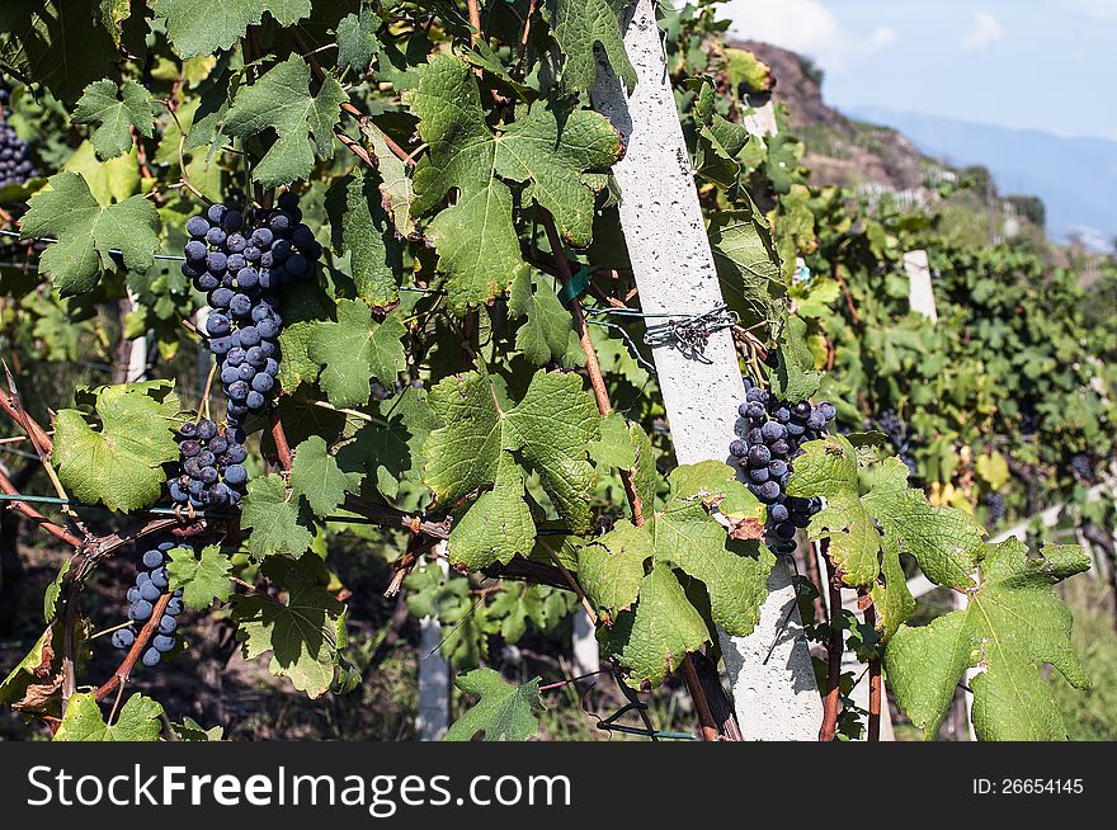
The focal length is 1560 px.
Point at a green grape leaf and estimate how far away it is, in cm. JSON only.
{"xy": [491, 174], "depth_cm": 112.4}
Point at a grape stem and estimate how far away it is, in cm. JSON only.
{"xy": [627, 474], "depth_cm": 118.2}
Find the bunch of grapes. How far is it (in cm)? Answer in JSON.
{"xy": [249, 292], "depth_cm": 120.9}
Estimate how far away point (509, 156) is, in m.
1.128
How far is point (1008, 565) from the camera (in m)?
1.198
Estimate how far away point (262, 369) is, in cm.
120.3
